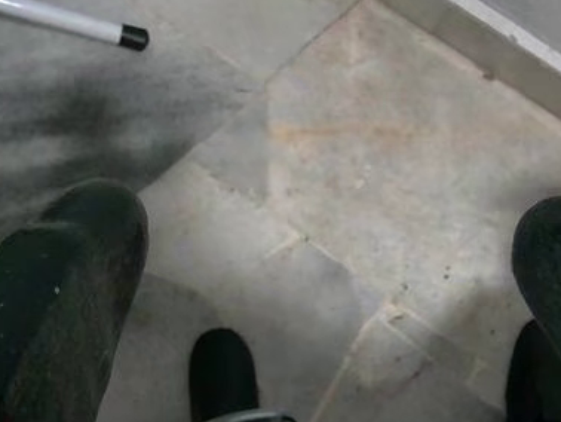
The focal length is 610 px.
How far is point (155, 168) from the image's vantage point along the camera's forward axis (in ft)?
2.196

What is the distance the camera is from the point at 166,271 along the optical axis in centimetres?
65.4

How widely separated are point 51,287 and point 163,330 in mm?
597

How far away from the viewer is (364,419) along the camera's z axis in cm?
64.1

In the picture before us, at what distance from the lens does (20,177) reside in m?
0.653

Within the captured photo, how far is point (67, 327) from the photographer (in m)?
0.069

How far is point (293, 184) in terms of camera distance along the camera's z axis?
67.2 centimetres

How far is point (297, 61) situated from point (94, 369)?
0.641 metres

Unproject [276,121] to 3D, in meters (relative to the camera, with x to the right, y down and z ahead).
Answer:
(-0.004, -0.103, 0.681)

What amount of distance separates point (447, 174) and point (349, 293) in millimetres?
174

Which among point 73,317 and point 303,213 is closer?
point 73,317

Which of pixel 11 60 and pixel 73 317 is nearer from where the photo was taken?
pixel 73 317

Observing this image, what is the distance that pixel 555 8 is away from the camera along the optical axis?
544 millimetres

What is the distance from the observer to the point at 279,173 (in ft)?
2.208

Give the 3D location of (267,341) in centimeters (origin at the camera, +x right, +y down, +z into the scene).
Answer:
(-1.3, 13.6, 64.8)

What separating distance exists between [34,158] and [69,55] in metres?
0.125

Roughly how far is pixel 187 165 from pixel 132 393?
0.243 m

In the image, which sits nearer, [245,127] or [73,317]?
[73,317]

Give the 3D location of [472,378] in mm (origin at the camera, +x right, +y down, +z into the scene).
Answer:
(205, 176, 649)

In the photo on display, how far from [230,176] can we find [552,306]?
0.590 metres

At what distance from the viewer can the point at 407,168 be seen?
2.219ft
